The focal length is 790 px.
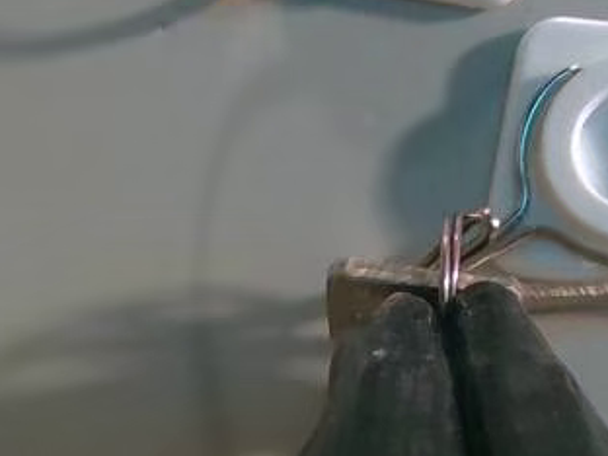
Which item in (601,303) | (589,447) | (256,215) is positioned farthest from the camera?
(256,215)

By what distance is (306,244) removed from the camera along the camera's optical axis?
0.133 metres

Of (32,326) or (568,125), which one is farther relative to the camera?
(32,326)

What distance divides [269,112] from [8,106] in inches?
2.06

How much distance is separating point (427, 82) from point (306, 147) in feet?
0.075

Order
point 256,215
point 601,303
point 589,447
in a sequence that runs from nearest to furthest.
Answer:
point 589,447 < point 601,303 < point 256,215

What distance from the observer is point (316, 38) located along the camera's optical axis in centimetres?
13.8

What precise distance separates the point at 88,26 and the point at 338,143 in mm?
55

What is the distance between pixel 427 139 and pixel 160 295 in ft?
0.174

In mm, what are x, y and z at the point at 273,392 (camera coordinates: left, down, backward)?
(5, 27, -129)

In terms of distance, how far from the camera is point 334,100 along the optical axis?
135 millimetres

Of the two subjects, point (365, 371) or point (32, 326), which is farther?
point (32, 326)

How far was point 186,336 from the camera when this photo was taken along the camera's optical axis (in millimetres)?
136

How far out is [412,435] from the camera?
0.064 meters

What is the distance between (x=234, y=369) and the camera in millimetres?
132

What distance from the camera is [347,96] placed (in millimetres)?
134

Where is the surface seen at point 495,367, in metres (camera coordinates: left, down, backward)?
(-0.018, 0.013, -0.073)

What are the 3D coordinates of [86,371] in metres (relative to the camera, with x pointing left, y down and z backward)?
(0.038, 0.025, -0.140)

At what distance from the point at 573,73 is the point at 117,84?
3.17 inches

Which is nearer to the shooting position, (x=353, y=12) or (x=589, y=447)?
(x=589, y=447)

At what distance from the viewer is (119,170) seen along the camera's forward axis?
0.479ft

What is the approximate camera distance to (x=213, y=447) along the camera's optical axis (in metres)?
0.131
